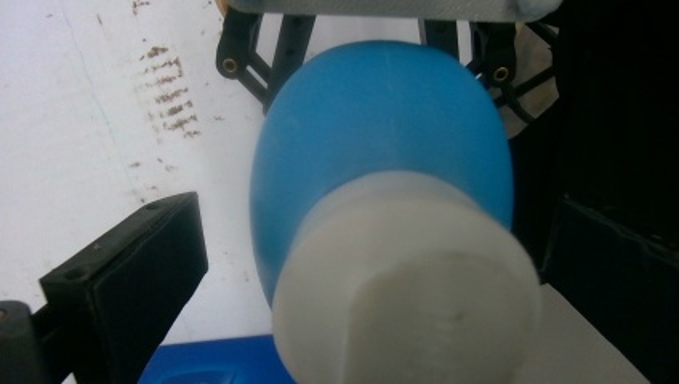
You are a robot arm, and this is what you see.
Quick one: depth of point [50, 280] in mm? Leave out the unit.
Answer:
56
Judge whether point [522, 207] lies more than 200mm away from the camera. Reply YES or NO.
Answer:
YES
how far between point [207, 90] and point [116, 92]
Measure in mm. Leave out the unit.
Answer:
76
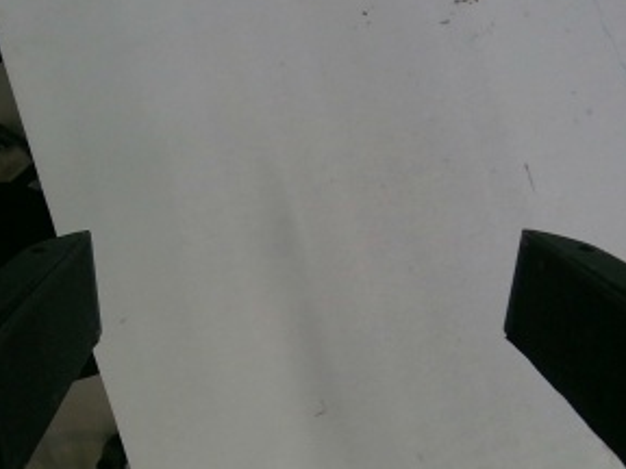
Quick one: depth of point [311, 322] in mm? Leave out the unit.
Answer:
238
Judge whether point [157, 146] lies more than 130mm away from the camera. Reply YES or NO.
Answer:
YES
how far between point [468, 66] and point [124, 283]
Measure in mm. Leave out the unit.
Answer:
206
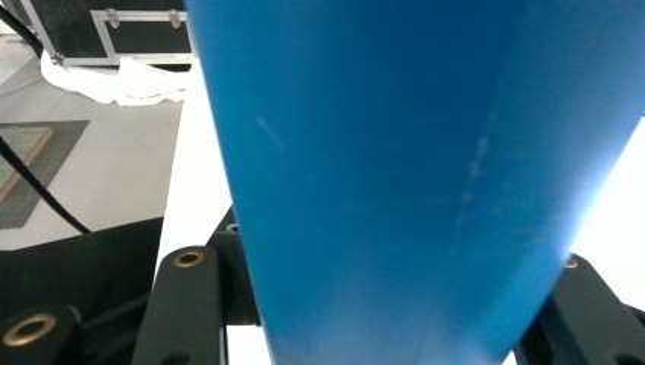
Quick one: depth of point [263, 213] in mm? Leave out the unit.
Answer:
51
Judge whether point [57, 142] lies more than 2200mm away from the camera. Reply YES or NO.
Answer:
NO
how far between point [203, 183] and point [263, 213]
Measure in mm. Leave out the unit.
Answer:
240
